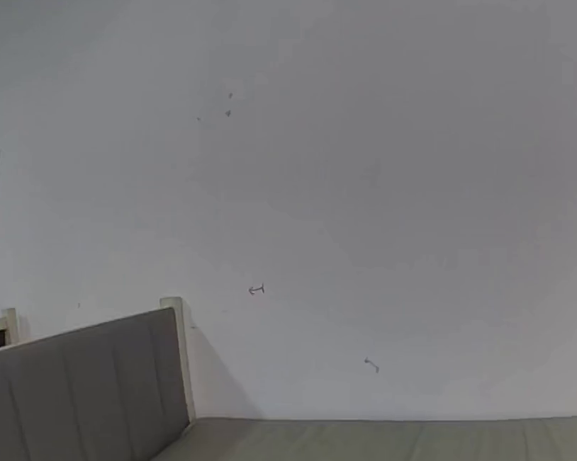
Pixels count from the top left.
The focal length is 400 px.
From this vantage point, how far off is the spot at (281,316)? (Unit: centimetres) No need to be exact. Tell me briefly.
Somewhere near 117 cm.
Depth to the spot at (548,141), please. (Unit: centimetres) No need to be exact. Tell me briefly.
The camera is 98 cm from the spot at (548,141).
From this vantage point, how far off is the spot at (486,278)? (Unit: centimetres) No need to be exact. Tell me briefly.
The camera is 101 cm from the spot at (486,278).
How far off is the spot at (217,98) from whoever took this picture? (Unit: centimetres) No need to be exact. Tell me briefly.
I'd estimate 129 cm.
How far away from the viewer does the spot at (507,426) sit? (Unit: centimetres) No need to be exact. Tell me briefly.
It's 88 cm away.
what depth is the spot at (336,444) at
(Unit: centimetres) No need to be exact. Tell me briefly.
91 cm or so.
The spot at (154,72) — depth? (Unit: centimetres) No need to be exact. Tell me briefly.
It's roughly 137 cm from the lens.
How far is the spot at (507,426) located from the spot at (486,278)? (Unit: centimetres) No need to be exact. Tell me briefly.
Around 43 cm.
